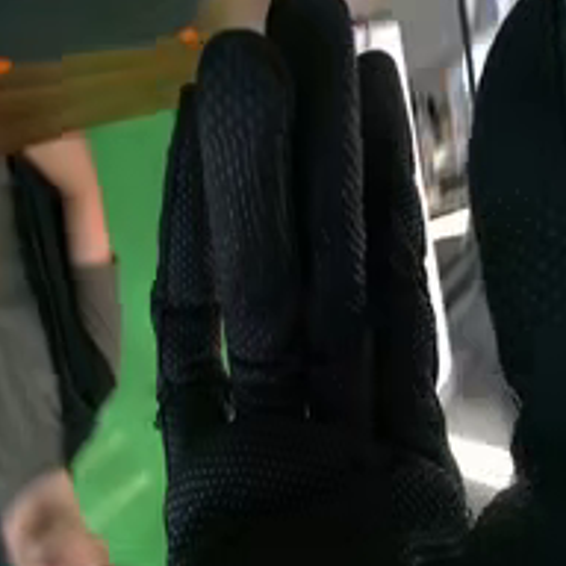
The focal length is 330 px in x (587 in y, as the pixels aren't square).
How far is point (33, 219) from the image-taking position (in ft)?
2.184

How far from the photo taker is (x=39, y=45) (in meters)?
0.253

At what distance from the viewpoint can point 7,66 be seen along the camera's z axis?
256 millimetres

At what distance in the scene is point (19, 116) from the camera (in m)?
0.312

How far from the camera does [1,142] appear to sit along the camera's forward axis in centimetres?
33.5

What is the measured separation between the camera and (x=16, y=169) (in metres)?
0.652

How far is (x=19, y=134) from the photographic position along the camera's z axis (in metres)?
0.335
